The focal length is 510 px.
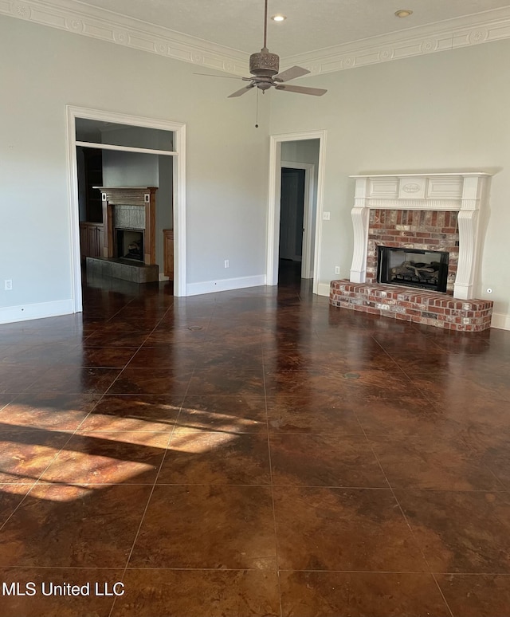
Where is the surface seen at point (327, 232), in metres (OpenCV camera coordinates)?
(1.09, -1.14, 7.61)

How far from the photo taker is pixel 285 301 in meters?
7.24

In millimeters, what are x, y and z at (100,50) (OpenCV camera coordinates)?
(-1795, -2986, 5906)

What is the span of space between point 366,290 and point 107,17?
14.7ft

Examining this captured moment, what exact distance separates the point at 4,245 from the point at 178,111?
9.55 ft

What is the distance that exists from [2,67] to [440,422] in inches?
208

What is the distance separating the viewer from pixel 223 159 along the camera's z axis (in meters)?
7.55

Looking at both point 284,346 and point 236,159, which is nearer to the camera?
point 284,346

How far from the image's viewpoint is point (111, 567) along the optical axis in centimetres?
196

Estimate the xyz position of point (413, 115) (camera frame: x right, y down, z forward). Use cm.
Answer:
(200, -242, 640)

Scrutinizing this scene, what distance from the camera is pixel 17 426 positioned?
315cm

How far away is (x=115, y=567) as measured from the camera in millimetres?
1953

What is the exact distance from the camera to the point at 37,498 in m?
2.39

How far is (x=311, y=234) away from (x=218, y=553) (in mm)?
7939

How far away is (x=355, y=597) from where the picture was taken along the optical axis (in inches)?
72.5

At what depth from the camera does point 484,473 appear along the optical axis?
2723 mm

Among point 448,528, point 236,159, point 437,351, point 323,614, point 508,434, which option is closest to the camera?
point 323,614

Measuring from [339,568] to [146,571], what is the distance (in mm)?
741

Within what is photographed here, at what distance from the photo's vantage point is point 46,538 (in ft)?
6.93

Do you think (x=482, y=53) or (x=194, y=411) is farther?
(x=482, y=53)

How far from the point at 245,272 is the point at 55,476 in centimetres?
592

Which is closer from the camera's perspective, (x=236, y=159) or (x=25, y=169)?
(x=25, y=169)

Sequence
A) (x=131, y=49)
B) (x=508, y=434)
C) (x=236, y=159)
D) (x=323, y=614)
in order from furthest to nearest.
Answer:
1. (x=236, y=159)
2. (x=131, y=49)
3. (x=508, y=434)
4. (x=323, y=614)
